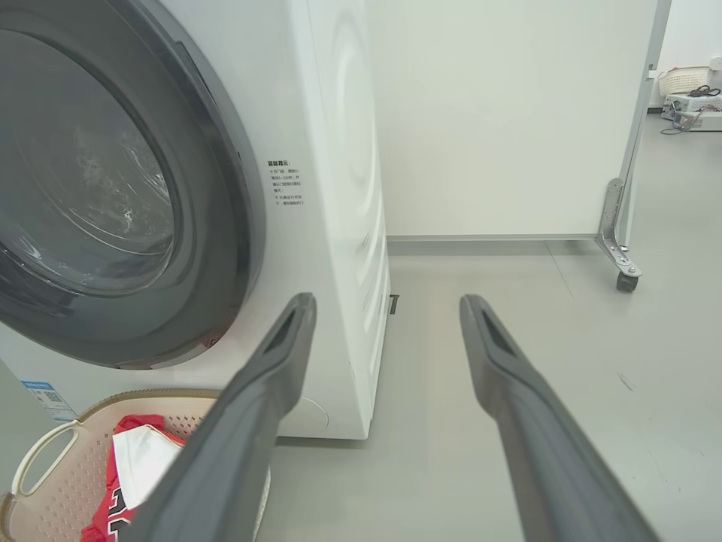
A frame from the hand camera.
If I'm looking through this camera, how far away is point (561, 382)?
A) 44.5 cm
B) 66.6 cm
B
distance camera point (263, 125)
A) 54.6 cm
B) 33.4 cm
B
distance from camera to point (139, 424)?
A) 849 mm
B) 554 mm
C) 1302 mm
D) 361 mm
B
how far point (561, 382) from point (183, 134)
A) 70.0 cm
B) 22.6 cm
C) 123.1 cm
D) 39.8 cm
A
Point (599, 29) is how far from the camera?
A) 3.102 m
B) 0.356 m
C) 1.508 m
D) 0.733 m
D
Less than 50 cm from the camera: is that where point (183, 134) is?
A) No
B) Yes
B
